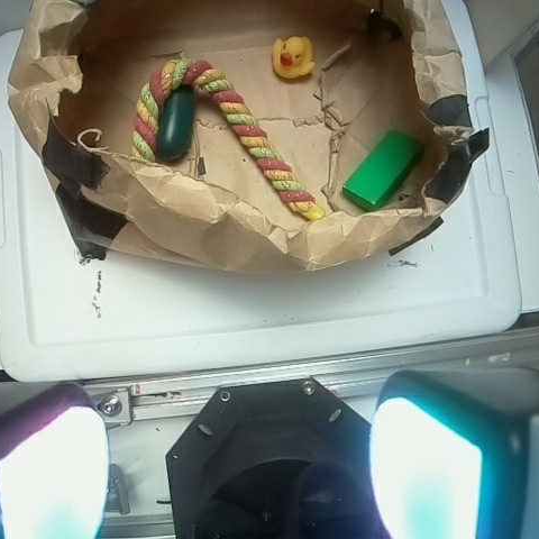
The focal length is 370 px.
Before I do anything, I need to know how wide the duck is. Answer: roughly 3.0 cm
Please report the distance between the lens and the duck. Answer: The camera is 27.2 cm from the duck.
